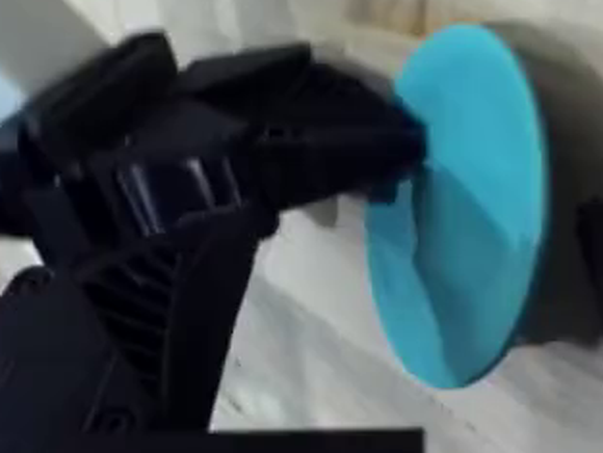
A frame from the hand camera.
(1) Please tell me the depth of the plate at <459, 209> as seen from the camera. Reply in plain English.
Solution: It's 22 cm away.
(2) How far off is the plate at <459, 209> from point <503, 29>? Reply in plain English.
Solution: They're about 6 cm apart.
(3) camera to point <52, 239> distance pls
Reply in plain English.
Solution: It's about 25 cm away.
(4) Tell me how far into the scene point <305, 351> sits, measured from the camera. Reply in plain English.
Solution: Maybe 35 cm.
